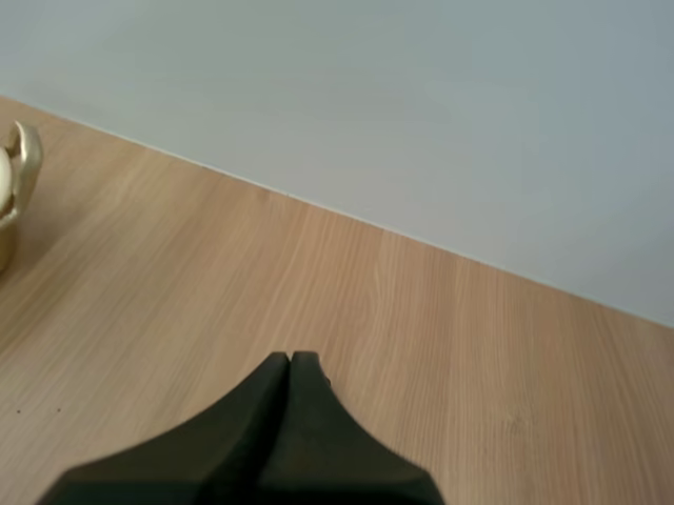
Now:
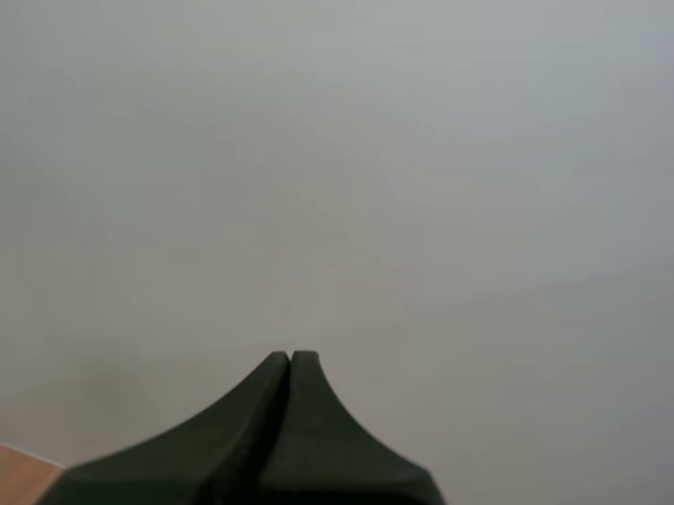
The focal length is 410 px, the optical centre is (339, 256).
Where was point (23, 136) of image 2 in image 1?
out of view
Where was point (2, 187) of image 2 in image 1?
out of view
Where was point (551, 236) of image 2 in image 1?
out of view
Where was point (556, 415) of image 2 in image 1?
out of view
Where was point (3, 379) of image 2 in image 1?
[60, 24]
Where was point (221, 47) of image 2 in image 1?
out of view
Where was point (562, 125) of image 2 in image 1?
out of view
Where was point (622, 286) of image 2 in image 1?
out of view
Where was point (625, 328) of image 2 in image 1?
out of view
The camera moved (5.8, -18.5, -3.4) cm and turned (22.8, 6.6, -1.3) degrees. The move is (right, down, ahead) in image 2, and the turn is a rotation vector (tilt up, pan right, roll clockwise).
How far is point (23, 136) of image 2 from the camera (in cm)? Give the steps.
In image 1: out of view, so can't triangulate
Depth by eye ≈ 29.0 cm
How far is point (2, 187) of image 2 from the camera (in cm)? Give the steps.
In image 1: out of view, so can't triangulate
Depth by eye ≈ 31.2 cm
